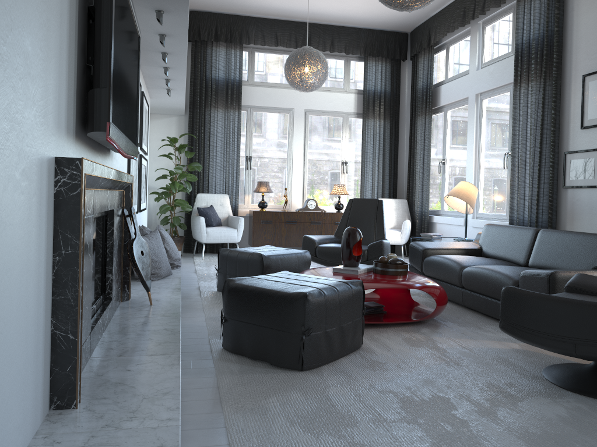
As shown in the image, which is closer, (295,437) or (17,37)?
(17,37)

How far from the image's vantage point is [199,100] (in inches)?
276

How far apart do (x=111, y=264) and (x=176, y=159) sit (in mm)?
4545

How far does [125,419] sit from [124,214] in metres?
1.74

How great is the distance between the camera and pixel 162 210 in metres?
6.29

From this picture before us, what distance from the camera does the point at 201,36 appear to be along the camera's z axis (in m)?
6.96

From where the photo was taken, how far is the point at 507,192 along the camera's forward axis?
18.0 feet

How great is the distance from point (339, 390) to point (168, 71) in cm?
320

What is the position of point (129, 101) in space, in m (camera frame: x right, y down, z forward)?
(-0.81, -0.49, 2.49)

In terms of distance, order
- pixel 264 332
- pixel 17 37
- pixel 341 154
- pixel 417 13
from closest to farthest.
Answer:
pixel 17 37, pixel 264 332, pixel 417 13, pixel 341 154

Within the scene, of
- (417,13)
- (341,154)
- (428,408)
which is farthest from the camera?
(341,154)

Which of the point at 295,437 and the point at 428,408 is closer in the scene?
the point at 295,437

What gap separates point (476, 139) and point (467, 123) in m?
0.35

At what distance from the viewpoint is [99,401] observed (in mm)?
1635

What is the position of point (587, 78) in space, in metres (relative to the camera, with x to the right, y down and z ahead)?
(2.46, -1.06, 4.38)

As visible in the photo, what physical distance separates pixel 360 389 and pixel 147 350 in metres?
0.92

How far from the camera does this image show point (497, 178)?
5.73 metres

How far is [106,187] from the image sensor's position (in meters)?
2.30

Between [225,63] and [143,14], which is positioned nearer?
[143,14]

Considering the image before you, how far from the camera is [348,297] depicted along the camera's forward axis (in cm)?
264

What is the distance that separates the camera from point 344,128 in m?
7.61

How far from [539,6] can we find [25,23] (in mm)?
4915

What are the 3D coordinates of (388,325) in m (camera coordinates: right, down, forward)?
(0.58, 0.79, 3.31)
